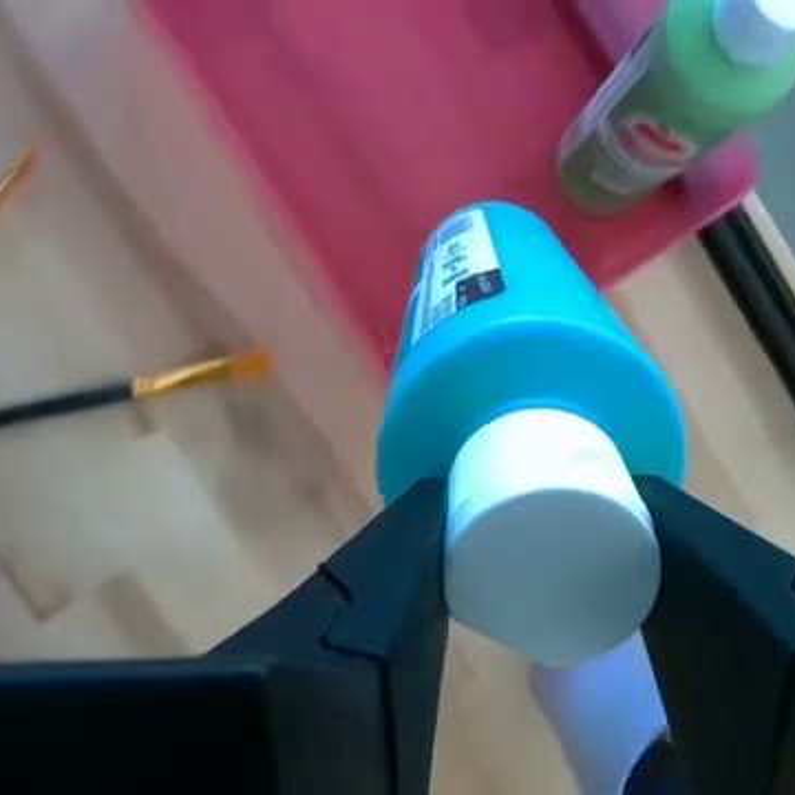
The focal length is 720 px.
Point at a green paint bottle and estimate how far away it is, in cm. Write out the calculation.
Position in the image: (679, 98)
Opposite edges: (633, 46), (741, 130)
Apparent span = sqrt((741 - 633)**2 + (130 - 46)**2) = 137 px
Physical span ~ 4.8 cm
Distance from the camera = focal length * physical span / apparent span = 720 * 4.8 / 137 = 25.2 cm
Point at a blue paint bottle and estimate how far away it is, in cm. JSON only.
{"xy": [524, 365], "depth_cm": 10.5}
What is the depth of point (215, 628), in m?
0.324
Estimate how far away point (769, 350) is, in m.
0.377
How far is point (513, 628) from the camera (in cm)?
8.9
